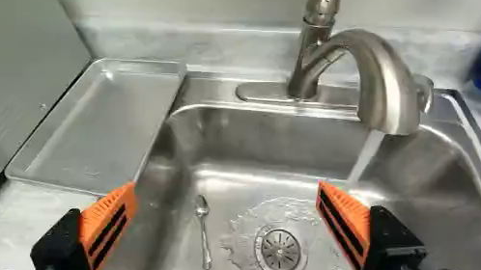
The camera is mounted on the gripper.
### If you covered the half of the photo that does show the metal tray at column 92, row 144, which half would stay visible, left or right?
right

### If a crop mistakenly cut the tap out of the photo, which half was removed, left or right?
right

